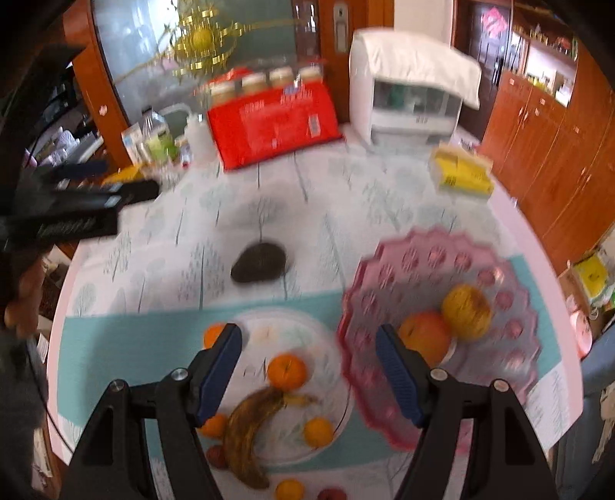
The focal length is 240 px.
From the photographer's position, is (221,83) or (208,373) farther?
(221,83)

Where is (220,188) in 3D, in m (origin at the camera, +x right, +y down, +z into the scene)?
(-0.188, -0.163, 0.459)

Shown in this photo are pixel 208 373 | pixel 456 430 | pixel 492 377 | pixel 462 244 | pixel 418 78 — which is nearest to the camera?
pixel 456 430

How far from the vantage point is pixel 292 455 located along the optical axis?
0.205 metres

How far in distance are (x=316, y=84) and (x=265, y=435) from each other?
0.634 m

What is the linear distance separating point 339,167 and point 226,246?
28.5cm

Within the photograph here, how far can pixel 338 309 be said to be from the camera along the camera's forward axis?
304 millimetres

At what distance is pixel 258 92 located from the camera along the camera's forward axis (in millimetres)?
388

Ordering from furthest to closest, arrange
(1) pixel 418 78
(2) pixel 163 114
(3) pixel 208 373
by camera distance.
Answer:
(2) pixel 163 114
(1) pixel 418 78
(3) pixel 208 373

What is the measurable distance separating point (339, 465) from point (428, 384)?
0.226m

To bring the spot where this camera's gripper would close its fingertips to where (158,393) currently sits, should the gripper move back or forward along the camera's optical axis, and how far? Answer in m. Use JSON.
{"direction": "back", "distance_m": 0.069}

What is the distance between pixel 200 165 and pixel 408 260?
539 mm

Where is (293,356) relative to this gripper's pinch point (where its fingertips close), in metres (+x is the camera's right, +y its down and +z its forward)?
(-0.017, 0.066, 0.118)

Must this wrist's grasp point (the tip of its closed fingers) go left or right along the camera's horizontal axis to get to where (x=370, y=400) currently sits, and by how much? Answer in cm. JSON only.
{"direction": "right", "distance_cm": 5.7}

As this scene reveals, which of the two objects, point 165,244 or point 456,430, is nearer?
point 456,430

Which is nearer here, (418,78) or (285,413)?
(285,413)

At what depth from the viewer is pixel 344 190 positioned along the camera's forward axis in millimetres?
426

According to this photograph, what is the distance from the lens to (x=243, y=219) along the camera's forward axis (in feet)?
1.319

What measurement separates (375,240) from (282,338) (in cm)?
20.3

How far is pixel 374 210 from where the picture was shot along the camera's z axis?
1.291 feet

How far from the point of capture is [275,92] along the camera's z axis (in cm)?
39.3

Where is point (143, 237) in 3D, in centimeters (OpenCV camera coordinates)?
(-34.5, -5.8, 40.3)

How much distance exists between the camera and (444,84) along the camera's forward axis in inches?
12.09

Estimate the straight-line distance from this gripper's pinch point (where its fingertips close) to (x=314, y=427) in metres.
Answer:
0.155

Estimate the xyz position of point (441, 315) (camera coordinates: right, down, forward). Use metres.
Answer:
(0.168, 0.064, 0.257)

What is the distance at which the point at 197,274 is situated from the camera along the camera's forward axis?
0.346 meters

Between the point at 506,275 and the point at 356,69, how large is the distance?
483 millimetres
